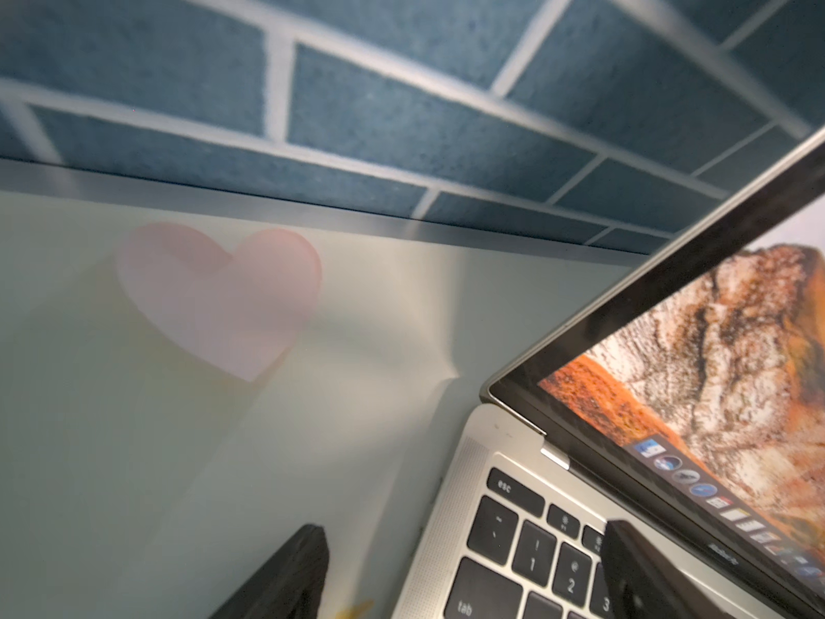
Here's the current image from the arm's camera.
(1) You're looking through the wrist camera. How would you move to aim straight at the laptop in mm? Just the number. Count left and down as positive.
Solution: (-91, -16)
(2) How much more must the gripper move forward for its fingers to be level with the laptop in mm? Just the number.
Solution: 28
